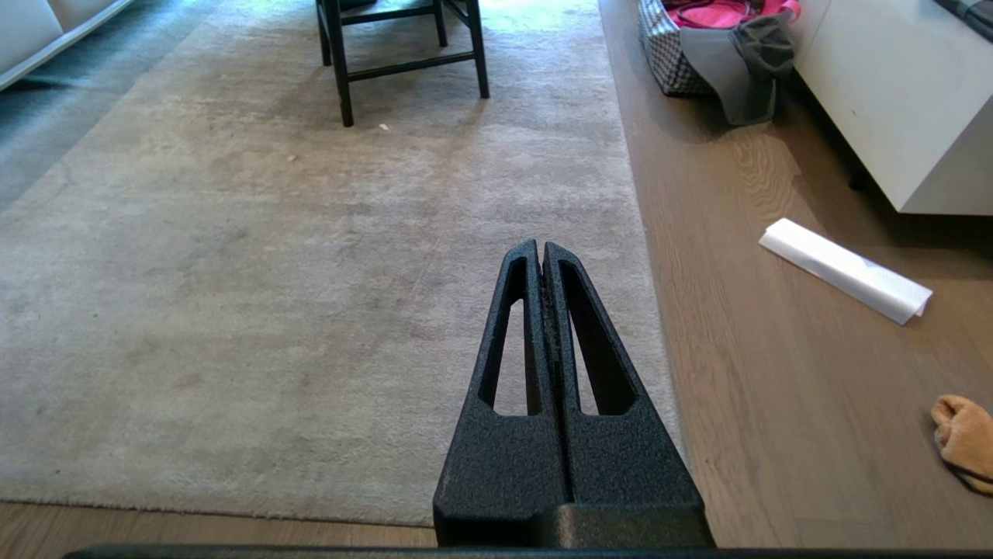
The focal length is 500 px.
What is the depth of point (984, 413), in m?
0.76
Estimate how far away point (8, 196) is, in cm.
114.8
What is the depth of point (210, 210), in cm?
112.8
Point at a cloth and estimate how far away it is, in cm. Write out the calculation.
Pixel: (965, 438)
Opposite edges: (961, 396), (961, 478)
Span in pixels = 478 − 396 = 82 px
Physical span ≈ 12.3 cm
Depth = focal length × physical span / span in pixels = 500 × 12.3 / 82 = 75.0 cm
